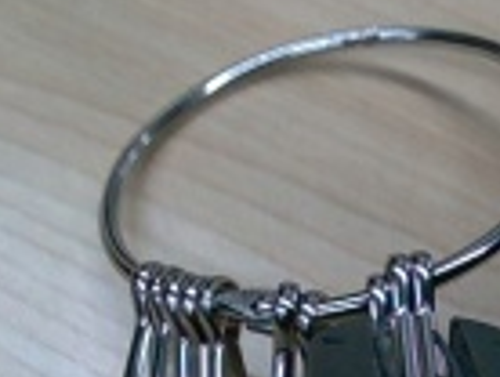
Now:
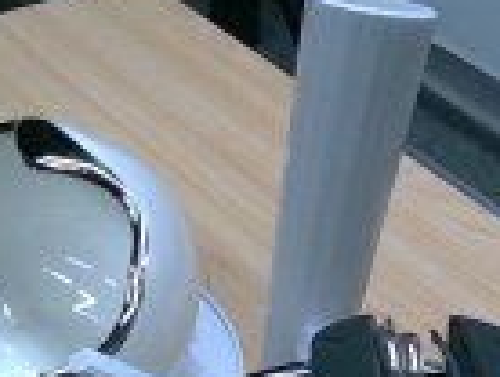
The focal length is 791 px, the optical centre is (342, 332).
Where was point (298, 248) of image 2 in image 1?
moved
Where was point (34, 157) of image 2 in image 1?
out of view
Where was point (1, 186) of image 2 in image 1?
out of view
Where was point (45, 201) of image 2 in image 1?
out of view
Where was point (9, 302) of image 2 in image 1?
out of view
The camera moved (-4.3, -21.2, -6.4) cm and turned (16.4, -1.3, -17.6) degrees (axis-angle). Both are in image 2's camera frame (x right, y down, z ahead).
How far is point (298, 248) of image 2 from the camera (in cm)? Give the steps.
Same point in image 1: it moved, so can't triangulate
Estimated depth ≈ 14.9 cm
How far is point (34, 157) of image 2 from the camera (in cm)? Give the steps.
Same point in image 1: out of view, so can't triangulate
Estimated depth ≈ 28.9 cm
